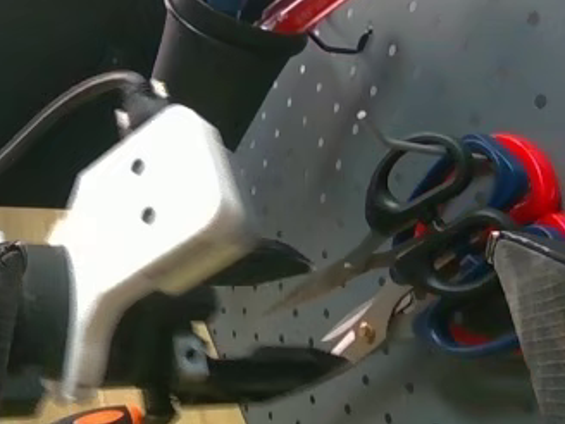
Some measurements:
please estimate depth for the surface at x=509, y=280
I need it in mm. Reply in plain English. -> 111 millimeters, roughly.
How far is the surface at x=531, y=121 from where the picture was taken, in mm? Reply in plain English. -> The depth is 287 millimeters.
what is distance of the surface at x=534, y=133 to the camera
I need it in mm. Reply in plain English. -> Roughly 284 millimeters.
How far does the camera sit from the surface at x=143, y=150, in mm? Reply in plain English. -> Looks like 214 millimeters.
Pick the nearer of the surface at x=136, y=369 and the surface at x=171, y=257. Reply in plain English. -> The surface at x=171, y=257, by the look of it.
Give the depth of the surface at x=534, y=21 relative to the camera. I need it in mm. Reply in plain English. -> The depth is 290 millimeters.
